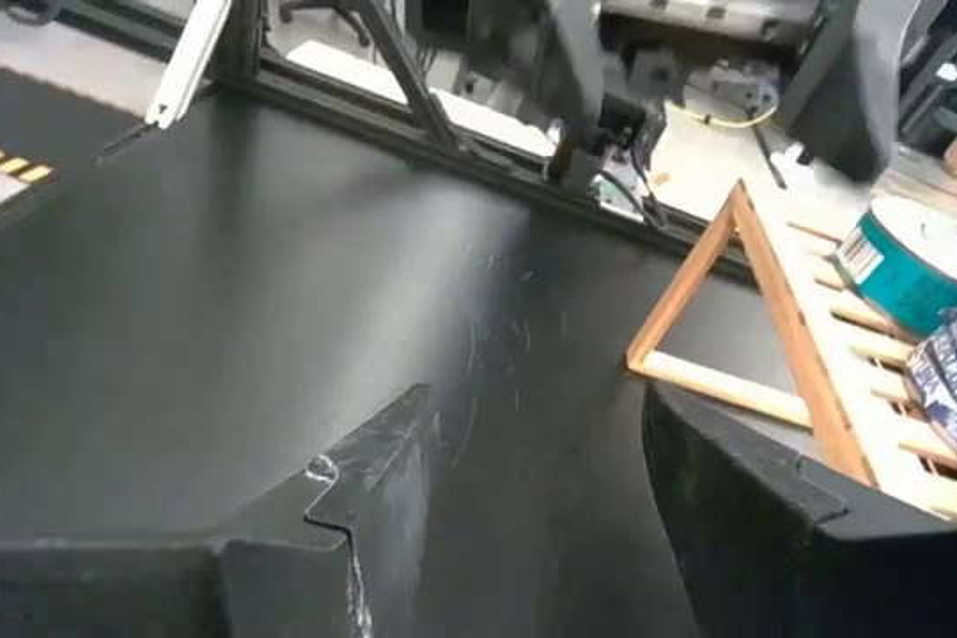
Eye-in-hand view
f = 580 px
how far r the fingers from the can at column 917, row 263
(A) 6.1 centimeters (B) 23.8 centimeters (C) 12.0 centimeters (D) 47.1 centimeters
B
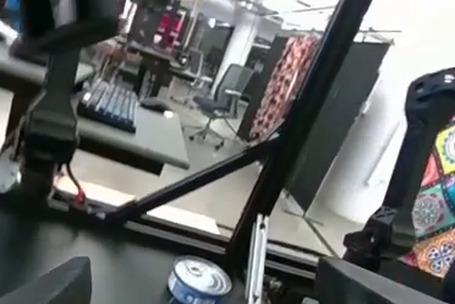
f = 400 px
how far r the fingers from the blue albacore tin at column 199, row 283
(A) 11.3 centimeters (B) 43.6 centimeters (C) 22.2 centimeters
B
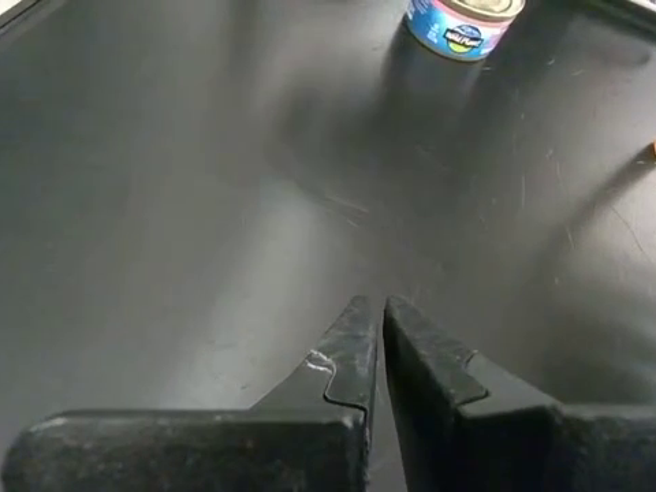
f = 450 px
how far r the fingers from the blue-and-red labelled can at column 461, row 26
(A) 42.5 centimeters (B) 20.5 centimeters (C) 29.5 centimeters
C
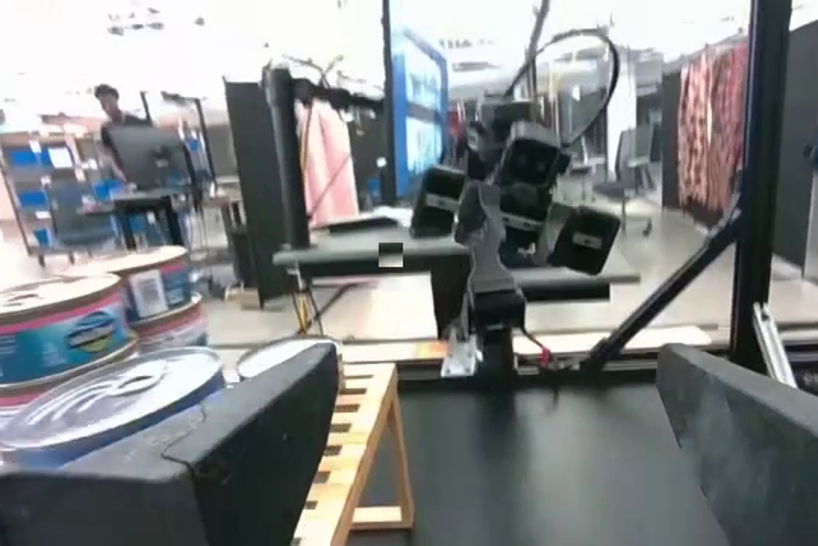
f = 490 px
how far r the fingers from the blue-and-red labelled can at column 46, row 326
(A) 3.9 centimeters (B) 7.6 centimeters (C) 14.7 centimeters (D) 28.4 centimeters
D
